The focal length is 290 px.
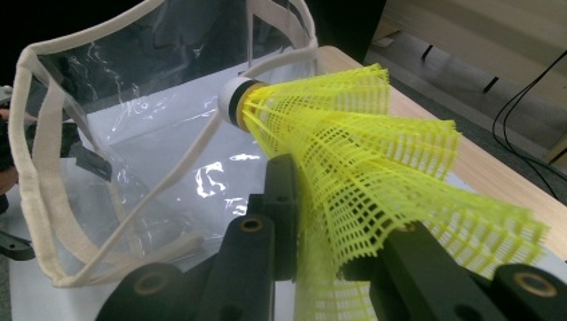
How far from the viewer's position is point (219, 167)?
38.3cm

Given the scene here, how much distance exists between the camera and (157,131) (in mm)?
422

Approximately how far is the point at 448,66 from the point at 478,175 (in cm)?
166.6

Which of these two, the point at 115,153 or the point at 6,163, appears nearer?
the point at 6,163

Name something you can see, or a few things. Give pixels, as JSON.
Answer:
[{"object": "skirt", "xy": [375, 174]}, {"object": "loose strap", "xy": [167, 174]}]

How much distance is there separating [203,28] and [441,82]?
168.8cm

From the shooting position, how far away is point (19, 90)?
0.207m

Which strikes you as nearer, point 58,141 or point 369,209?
point 369,209

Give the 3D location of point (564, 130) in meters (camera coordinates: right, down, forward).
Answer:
(1.389, -0.146, 1.426)

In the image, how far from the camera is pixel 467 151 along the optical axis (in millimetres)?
444

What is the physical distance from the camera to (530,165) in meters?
1.296

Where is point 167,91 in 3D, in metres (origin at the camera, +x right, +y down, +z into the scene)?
(-0.192, -0.114, 0.481)

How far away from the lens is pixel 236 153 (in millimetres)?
399

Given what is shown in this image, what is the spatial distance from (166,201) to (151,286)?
31.6 cm

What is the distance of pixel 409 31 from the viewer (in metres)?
1.514

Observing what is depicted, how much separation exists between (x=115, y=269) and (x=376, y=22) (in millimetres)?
1360

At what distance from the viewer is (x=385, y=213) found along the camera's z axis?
72mm

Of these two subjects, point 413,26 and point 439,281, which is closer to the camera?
point 439,281
